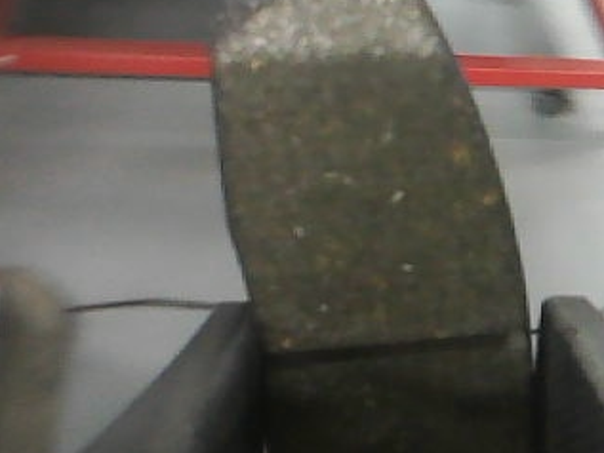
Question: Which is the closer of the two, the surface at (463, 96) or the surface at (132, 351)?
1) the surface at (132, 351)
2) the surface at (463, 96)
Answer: 2)

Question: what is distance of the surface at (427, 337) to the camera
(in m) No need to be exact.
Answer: 0.1 metres

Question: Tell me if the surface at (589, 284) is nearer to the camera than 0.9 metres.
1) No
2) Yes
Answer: 1)

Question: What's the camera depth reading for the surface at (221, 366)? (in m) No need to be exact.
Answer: 0.1 metres

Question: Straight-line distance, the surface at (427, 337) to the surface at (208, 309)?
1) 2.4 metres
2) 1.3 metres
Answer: 2)

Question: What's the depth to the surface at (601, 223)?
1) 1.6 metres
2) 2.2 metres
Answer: 1)

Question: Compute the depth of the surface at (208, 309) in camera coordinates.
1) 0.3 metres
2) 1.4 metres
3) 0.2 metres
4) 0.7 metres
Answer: 2)

